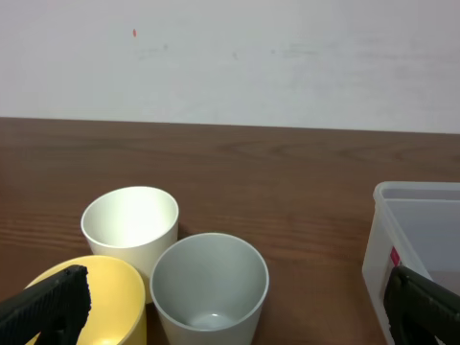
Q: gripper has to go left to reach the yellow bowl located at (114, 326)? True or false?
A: True
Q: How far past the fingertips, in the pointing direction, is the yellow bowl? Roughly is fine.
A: 0.09 meters
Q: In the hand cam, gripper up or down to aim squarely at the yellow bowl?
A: Down
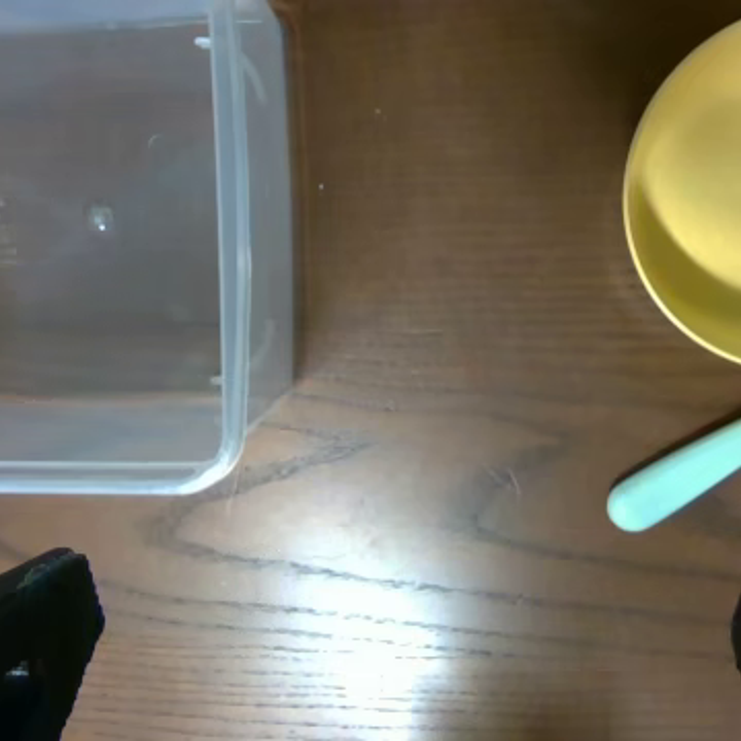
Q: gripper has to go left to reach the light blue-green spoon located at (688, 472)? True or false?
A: False
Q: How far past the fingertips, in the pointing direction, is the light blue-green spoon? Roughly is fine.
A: 0.16 meters
